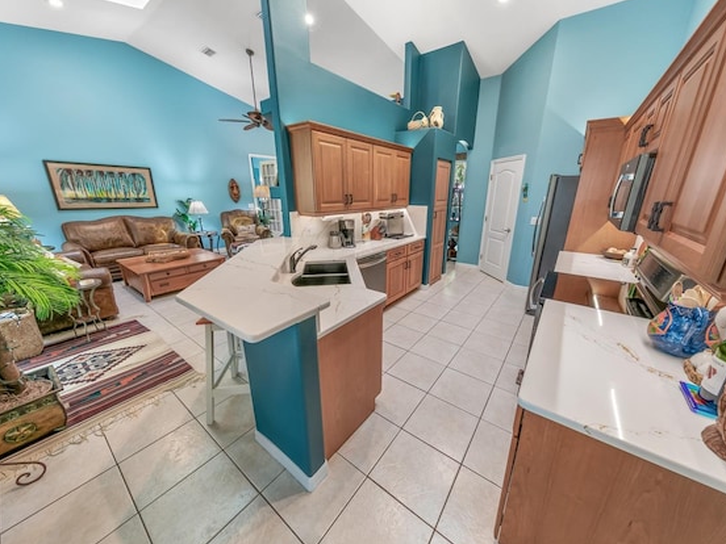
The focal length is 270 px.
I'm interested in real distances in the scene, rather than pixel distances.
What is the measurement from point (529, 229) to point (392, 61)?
341 centimetres

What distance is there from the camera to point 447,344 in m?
2.68

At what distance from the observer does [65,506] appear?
142 cm

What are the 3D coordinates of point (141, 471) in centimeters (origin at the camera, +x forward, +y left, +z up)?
(157, 123, -111)

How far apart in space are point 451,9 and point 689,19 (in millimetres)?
2332

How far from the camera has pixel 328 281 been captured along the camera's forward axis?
218 centimetres

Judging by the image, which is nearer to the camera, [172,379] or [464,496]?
[464,496]

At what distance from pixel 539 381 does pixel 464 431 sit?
1084mm

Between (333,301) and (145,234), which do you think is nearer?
(333,301)

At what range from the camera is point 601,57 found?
2.90 metres

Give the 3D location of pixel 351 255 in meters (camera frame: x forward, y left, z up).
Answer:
(2.73, 0.09, 0.17)

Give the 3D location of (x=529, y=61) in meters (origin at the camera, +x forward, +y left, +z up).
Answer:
(3.56, -2.34, 2.94)

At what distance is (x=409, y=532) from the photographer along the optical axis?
125 cm

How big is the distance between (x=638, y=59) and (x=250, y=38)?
16.5ft

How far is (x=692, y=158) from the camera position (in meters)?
0.76

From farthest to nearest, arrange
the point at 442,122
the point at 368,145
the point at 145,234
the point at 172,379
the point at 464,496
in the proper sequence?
the point at 145,234 > the point at 442,122 > the point at 368,145 > the point at 172,379 > the point at 464,496

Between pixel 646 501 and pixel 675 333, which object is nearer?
pixel 646 501

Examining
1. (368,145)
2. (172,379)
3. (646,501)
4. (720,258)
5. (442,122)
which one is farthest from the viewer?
(442,122)

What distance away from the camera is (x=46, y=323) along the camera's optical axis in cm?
288

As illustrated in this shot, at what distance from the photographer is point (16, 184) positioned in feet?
14.2

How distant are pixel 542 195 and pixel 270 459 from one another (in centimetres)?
419

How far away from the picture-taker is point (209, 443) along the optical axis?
172cm

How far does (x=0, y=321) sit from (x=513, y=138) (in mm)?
6127
